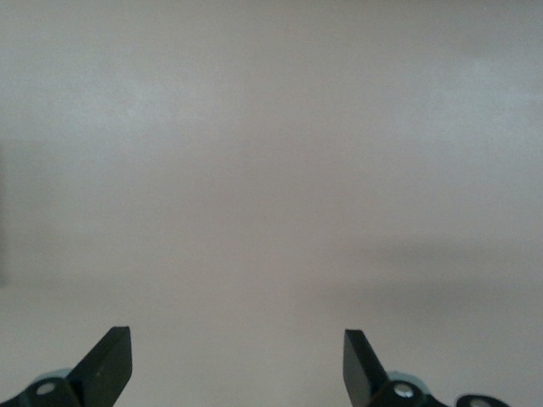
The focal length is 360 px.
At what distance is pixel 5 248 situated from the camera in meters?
0.599

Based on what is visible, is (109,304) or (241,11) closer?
(241,11)

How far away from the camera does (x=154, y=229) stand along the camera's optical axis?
594 mm

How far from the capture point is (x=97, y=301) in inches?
24.02

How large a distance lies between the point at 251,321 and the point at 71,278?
0.314 meters

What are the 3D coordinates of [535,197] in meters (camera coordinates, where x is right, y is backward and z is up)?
(0.423, -0.583, 0.009)

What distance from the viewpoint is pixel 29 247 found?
59.9cm

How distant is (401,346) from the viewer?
0.616 m

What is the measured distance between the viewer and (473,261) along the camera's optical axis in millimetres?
596

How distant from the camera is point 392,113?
1.865ft

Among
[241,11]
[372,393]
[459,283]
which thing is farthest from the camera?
[459,283]

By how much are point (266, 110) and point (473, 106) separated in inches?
12.69

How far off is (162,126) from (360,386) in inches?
20.73

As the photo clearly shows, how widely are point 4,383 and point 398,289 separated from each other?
2.332ft

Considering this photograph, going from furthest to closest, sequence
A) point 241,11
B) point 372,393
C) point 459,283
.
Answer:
point 459,283
point 241,11
point 372,393

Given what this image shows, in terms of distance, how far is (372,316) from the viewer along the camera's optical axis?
609mm

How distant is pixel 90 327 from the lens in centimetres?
61.6

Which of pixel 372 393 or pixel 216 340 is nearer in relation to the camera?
pixel 372 393

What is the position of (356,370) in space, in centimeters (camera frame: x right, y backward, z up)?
(3.1, -13.0, -6.1)

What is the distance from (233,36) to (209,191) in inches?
9.54

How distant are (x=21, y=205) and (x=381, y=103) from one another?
60.9cm

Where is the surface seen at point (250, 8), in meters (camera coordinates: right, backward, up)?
(-0.032, -0.551, 0.297)

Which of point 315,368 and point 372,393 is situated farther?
point 315,368
